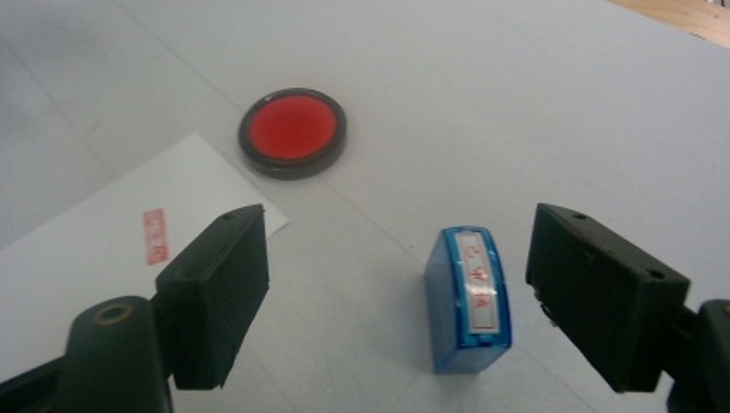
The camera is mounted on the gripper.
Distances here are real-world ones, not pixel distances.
Question: Compute the norm of the vector from pixel [493, 298] to pixel [503, 322].
Answer: 0.9cm

Question: How much farther from the viewer is pixel [522, 226] than the small blue plastic stamp seen at [470, 300]?
a. 4.0cm b. 7.9cm c. 15.6cm
Answer: b

Question: does pixel [441, 272] sit closer to the lens than pixel [451, 59] does
a. Yes b. No
Answer: a

Question: Pixel [198, 67] — depth?
a. 17.7cm b. 29.1cm c. 6.5cm d. 10.8cm
Answer: b

Question: Of the two, pixel [438, 307] and pixel [503, 322], which one is farther back?
a. pixel [438, 307] b. pixel [503, 322]
Answer: a

Question: Calculate the distance from the small blue plastic stamp seen at [470, 300] to pixel [451, 59].
a. 5.8cm b. 21.7cm c. 42.0cm d. 11.2cm
Answer: b

Question: Pixel [493, 298] closer than 6cm to the lens?
a. No b. Yes
Answer: a

Question: Distance of pixel [522, 226] relative to pixel [198, 67]?
a. 121.4cm b. 26.1cm c. 56.3cm
Answer: b

